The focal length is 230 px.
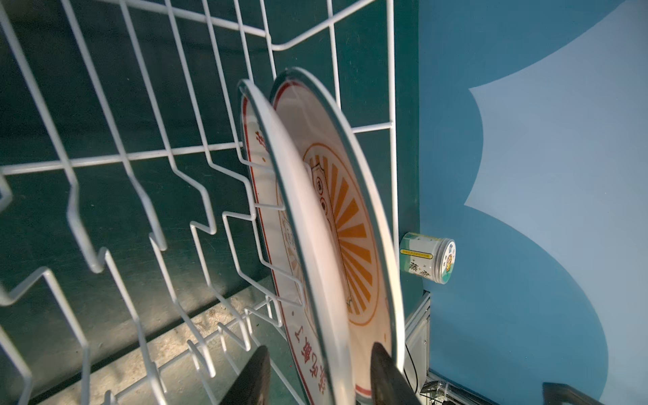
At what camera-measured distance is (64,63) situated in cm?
13.1

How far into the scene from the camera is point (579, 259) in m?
0.408

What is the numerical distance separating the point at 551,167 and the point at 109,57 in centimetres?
59.2

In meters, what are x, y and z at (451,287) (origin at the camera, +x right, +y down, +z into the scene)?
(0.348, 0.150, 0.594)

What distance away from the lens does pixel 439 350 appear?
27.14 inches

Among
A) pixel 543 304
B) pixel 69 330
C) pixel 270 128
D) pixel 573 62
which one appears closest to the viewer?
pixel 270 128

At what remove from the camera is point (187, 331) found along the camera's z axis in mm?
202

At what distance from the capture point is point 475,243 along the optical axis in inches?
20.34

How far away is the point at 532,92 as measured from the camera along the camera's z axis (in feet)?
1.239

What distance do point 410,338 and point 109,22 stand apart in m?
0.699

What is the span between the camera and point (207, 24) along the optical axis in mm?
175

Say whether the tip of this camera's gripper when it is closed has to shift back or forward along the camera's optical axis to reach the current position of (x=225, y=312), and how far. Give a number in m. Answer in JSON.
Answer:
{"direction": "forward", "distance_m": 0.128}

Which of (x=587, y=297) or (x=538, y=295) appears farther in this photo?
(x=538, y=295)

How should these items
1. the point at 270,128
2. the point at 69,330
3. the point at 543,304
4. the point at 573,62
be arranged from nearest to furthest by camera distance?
the point at 270,128, the point at 69,330, the point at 573,62, the point at 543,304

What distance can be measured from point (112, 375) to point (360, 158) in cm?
23.0

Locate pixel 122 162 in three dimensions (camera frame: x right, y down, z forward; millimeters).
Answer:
(-132, -40, 152)

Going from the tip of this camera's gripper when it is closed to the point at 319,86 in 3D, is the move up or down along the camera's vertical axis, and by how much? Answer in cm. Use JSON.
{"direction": "up", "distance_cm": 10.5}

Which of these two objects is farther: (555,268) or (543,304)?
(543,304)

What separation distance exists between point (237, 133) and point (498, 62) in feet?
1.533

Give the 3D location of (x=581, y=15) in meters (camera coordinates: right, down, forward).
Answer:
(0.369, -0.278, 0.321)

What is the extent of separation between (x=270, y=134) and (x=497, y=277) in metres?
0.623

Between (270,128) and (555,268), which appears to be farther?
(555,268)

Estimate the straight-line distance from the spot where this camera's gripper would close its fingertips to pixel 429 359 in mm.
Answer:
799

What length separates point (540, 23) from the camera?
0.347 m

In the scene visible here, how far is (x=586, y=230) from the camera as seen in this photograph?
390mm

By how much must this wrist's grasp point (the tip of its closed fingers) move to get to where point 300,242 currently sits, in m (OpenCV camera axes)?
(-0.005, -0.046, -0.029)

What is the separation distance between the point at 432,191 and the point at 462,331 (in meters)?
0.373
